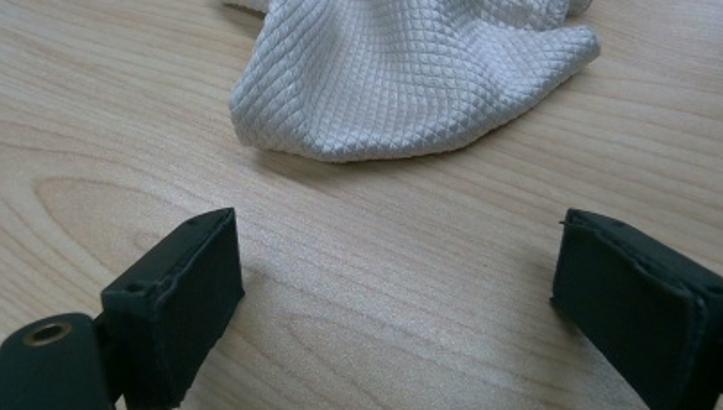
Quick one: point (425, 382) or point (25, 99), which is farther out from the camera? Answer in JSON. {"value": "point (25, 99)"}
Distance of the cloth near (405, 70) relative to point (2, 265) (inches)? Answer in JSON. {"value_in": 5.0}
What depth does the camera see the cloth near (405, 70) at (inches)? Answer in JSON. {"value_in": 4.9}
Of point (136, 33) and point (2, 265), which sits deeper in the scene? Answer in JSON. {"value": "point (136, 33)"}
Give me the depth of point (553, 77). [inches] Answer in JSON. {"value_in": 5.0}
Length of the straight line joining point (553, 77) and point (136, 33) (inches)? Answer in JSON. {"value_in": 6.0}
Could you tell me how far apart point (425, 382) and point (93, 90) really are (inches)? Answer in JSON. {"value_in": 5.6}
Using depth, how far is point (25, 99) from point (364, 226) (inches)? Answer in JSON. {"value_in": 5.0}
